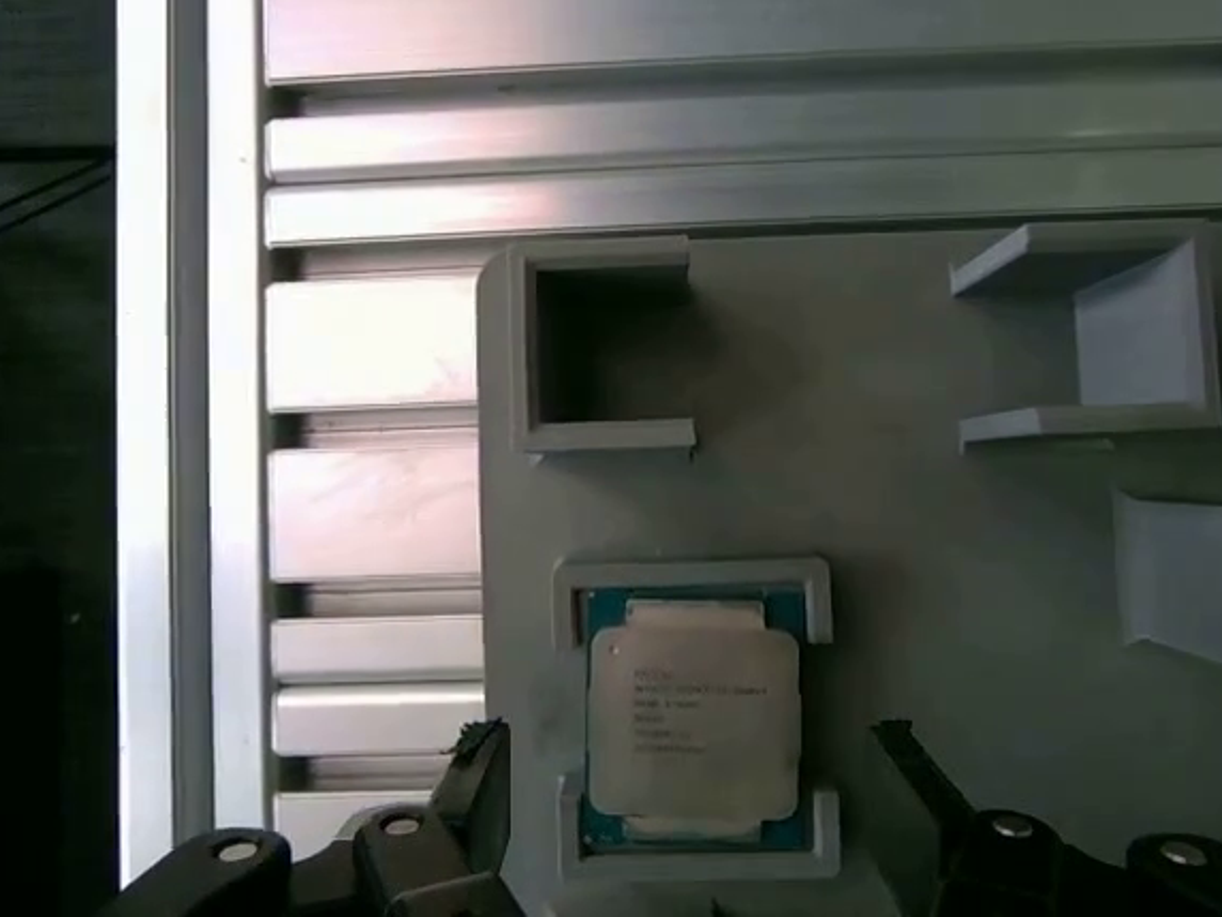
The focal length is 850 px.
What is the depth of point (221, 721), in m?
0.196
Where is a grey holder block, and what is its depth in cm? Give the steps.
Location: (1135, 276)
Edge pixels: (1074, 225), (1092, 434)
Apparent size = √((1092 − 1074)² + (434 − 225)²) = 210 px
Real size ≈ 3.8 cm
Distance = focal length × real size / apparent size = 850 × 3.8 / 210 = 15.4 cm
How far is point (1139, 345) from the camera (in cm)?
16.6
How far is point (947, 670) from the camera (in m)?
0.185
